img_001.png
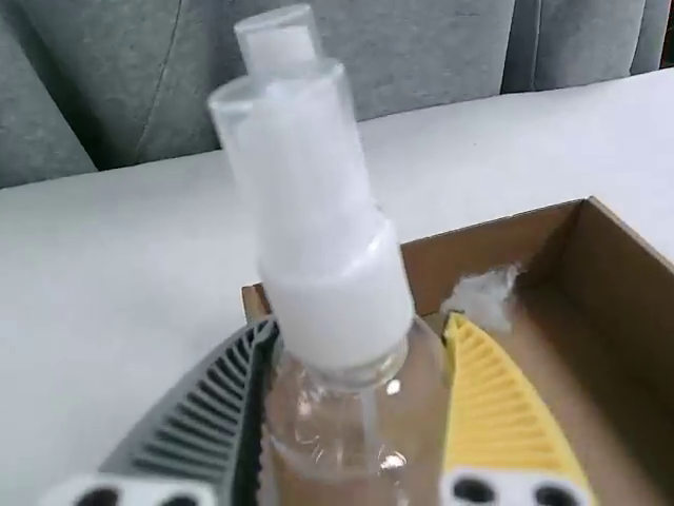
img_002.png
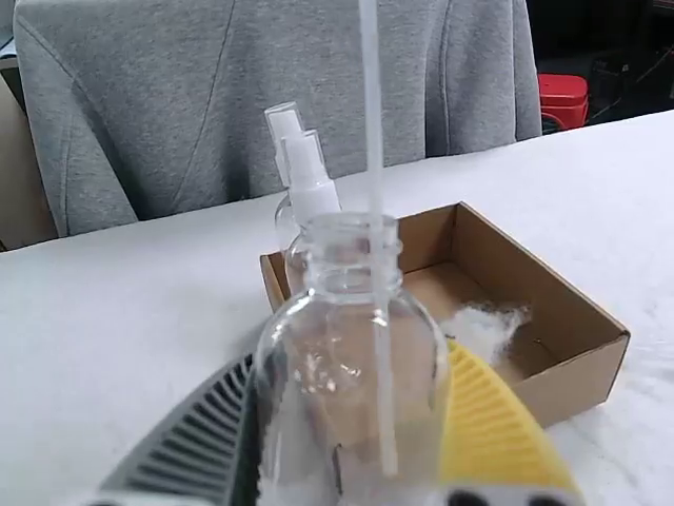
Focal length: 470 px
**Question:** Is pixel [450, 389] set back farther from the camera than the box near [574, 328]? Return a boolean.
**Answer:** false

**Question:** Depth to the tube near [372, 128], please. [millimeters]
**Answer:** 475

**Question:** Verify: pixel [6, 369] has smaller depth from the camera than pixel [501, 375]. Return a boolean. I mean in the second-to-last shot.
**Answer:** false

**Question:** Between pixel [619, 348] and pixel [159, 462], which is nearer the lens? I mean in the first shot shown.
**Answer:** pixel [159, 462]

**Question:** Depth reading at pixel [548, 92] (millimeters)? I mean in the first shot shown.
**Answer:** 389

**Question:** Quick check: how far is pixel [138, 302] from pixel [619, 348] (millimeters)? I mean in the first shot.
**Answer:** 224

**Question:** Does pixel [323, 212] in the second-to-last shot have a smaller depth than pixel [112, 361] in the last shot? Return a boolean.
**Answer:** true

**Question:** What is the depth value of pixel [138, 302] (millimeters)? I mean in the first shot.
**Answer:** 241

